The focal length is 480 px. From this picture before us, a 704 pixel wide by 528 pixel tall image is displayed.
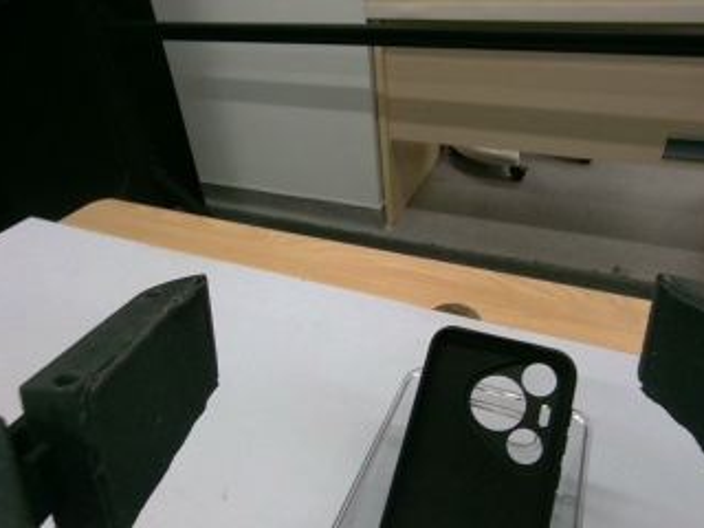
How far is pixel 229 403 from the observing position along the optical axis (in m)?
0.360

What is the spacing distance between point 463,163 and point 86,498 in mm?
2131

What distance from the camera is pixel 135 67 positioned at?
1.414 metres

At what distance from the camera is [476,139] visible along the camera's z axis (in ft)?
4.590

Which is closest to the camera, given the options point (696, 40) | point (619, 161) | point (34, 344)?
point (34, 344)

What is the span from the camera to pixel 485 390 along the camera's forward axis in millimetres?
258

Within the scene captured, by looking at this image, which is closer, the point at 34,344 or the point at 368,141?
the point at 34,344

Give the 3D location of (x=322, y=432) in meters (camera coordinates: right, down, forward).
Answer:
(-0.020, 0.116, 0.331)

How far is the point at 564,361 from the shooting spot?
0.788 feet

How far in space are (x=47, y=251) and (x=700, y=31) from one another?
1030 mm

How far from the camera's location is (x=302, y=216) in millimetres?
1841

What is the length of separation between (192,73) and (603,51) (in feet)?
4.358

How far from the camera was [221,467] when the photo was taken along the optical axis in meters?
0.319

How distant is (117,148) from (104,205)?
37.06 inches

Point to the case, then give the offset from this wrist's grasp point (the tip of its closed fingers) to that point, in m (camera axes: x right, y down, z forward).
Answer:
[482,452], offset (0.051, 0.090, 0.129)

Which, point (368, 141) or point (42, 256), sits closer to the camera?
point (42, 256)

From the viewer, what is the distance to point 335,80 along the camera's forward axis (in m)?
1.449

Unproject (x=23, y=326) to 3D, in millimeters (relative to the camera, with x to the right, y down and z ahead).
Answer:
(-301, 58, 459)
